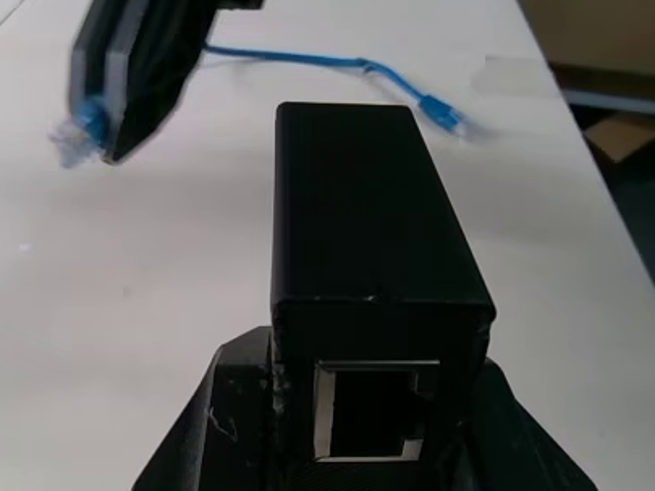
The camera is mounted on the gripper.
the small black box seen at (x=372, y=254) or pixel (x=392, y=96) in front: the small black box seen at (x=372, y=254)
